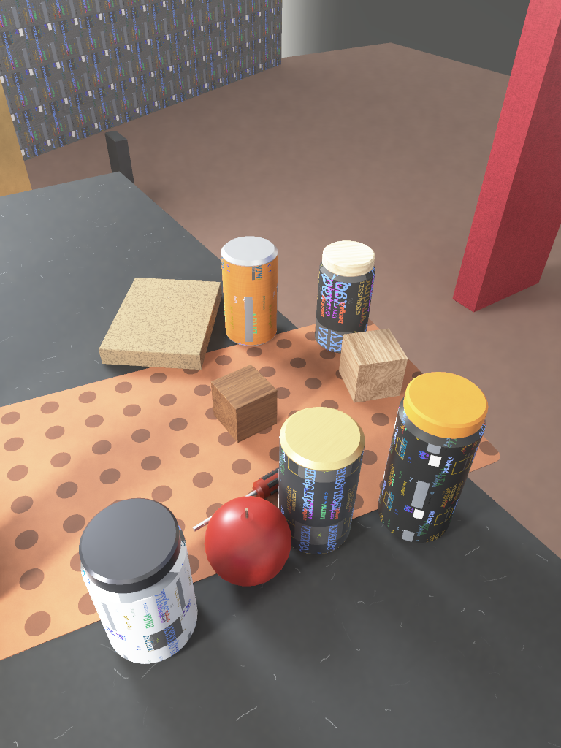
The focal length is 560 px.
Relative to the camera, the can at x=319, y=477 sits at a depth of 413 millimetres.
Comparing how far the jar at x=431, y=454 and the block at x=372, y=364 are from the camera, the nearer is the jar.
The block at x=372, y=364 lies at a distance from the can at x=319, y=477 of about 215 millimetres.
